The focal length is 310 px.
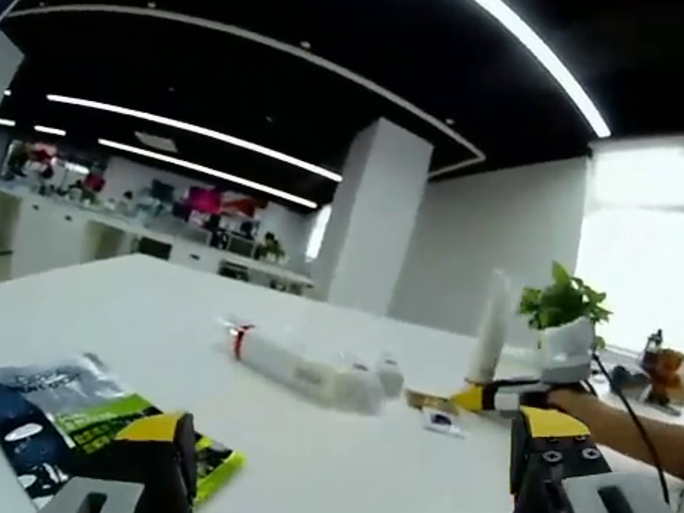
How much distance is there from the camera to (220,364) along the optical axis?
29.5cm

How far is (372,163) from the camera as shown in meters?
3.092

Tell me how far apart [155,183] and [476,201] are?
5151 mm

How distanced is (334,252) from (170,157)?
3952 mm

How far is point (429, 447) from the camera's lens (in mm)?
228

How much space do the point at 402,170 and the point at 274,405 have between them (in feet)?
10.543

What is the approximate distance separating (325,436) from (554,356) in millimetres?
275

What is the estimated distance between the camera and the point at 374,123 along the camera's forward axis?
3220mm

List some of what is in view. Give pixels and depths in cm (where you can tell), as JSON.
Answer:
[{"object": "bench", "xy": [347, 488], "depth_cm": 15.2}, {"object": "dark sachet", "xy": [69, 416]}, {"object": "white tube", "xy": [494, 329], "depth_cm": 37.9}]

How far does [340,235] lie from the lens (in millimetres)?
3164

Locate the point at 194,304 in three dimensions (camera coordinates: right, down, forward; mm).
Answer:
(-266, 83, 510)

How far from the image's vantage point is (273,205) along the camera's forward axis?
5467 mm

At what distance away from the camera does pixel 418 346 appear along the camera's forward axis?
750mm

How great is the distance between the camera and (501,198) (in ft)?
9.990

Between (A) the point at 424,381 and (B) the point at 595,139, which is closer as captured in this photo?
(A) the point at 424,381

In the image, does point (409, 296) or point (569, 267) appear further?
point (409, 296)

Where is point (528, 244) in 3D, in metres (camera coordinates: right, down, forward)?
(1.762, -0.137, 2.579)

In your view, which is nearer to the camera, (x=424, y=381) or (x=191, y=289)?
(x=424, y=381)
